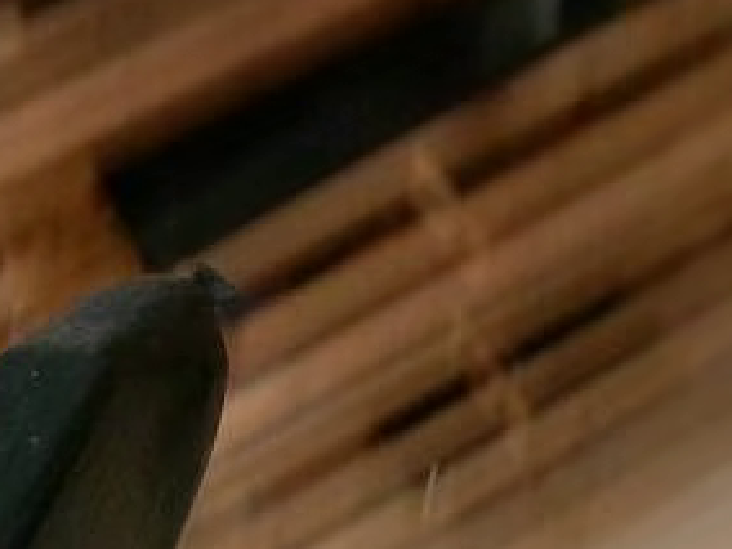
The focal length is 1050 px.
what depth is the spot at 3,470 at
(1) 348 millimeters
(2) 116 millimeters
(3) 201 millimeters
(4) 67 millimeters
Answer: (4) 67 millimeters
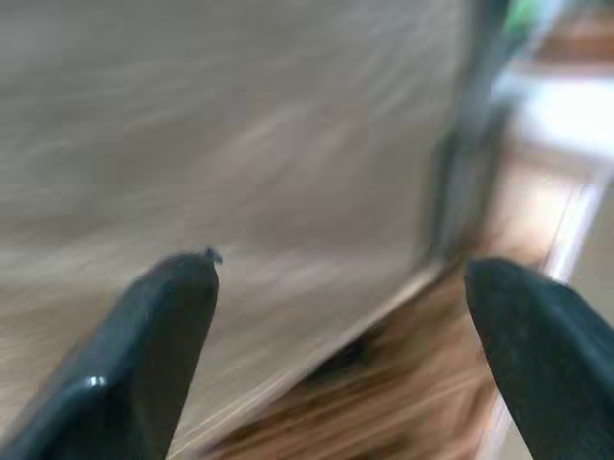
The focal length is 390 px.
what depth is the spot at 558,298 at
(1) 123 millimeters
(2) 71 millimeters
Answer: (2) 71 millimeters
